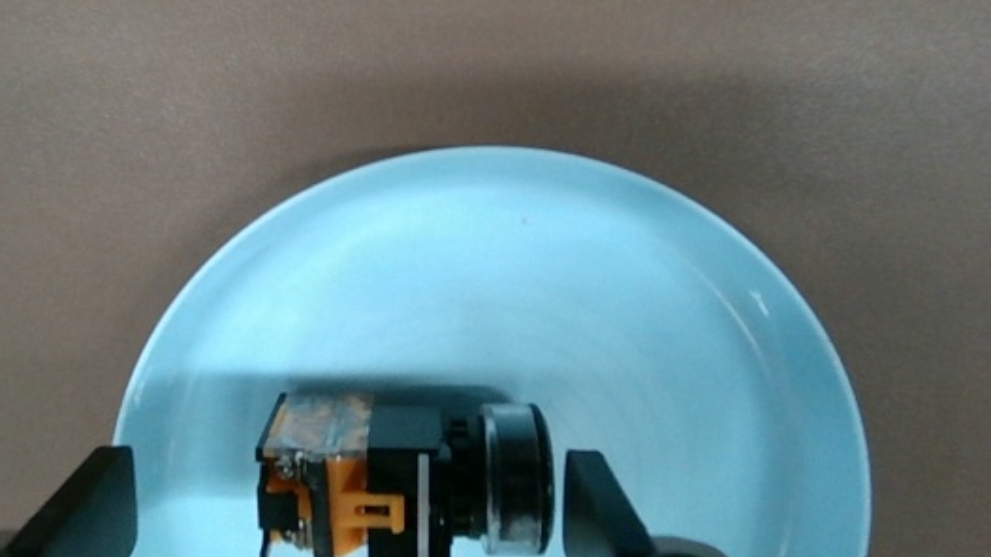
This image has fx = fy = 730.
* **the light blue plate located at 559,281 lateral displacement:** Right: 0.051 m
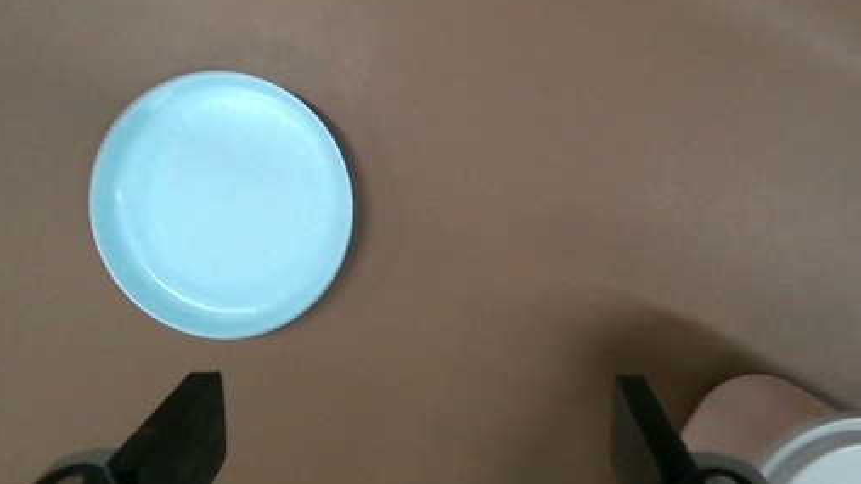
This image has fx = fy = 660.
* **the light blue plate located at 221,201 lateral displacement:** Left: 0.158 m
